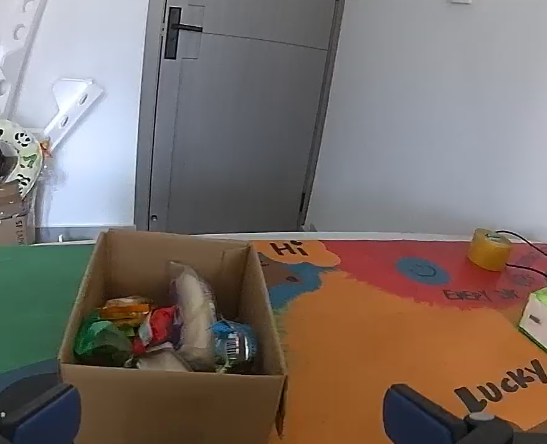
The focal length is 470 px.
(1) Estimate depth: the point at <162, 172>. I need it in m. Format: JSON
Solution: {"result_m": 2.06}
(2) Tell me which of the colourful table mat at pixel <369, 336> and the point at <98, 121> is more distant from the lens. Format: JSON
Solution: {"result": "point at <98, 121>"}
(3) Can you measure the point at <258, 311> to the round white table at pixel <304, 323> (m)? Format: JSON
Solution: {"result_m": null}
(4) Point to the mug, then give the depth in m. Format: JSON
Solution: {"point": null, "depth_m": null}
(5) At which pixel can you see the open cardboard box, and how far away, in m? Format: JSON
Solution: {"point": [176, 411], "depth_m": 0.29}
